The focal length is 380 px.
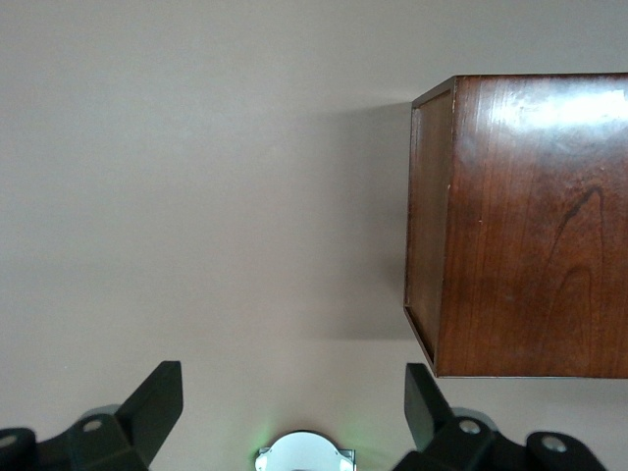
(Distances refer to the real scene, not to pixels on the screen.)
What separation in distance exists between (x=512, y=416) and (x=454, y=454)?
74.7 cm

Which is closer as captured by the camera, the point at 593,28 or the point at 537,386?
the point at 593,28

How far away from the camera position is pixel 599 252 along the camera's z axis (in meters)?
0.418

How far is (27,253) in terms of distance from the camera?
0.667 m

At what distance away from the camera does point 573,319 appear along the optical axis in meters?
0.435

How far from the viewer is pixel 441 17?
564 millimetres

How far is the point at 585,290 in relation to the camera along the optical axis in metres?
0.428

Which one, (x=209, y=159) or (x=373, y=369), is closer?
(x=209, y=159)

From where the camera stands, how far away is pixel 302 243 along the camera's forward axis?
2.121 ft

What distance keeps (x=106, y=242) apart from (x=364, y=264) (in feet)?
1.473

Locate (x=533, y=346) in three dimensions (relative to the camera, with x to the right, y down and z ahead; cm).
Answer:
(25.4, 12.6, 44.3)

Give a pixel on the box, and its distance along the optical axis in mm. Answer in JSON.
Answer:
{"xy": [529, 227], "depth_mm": 415}

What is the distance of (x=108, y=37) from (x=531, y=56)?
65.0 centimetres

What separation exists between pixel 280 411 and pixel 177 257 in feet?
1.143

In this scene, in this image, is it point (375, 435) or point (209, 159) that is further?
point (375, 435)

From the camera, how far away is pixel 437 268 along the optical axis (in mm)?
455

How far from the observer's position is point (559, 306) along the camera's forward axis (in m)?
0.432

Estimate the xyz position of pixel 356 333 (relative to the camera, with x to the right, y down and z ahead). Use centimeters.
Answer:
(7.1, 16.7, 67.9)
